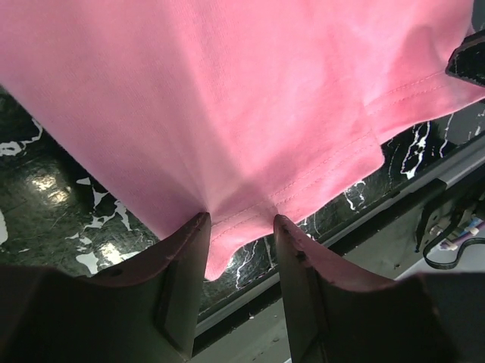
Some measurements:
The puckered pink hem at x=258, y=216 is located 11 mm from the end effector's fingertips.
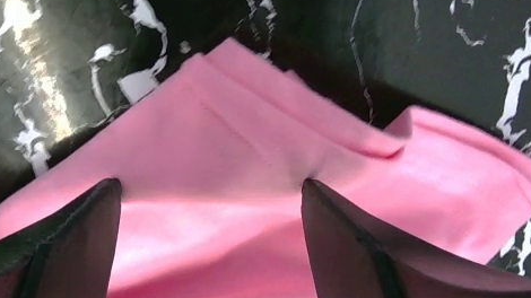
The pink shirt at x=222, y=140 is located 19 mm from the end effector's fingertips.
